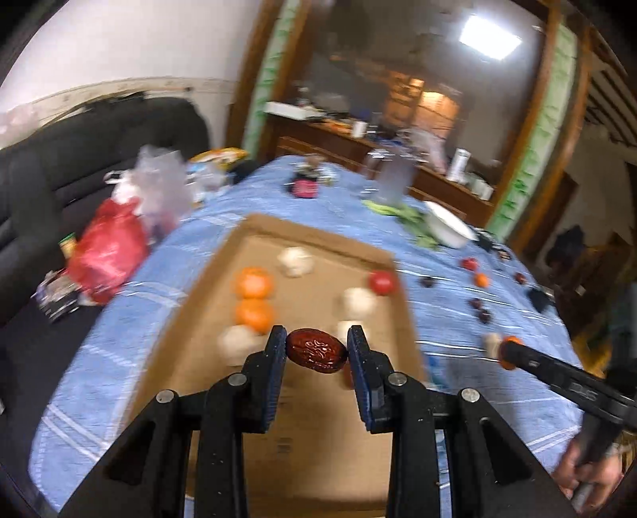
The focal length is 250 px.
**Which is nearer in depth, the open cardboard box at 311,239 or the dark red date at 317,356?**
the dark red date

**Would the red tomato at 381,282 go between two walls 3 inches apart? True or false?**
true

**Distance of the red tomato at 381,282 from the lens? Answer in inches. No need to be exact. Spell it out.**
eleven inches

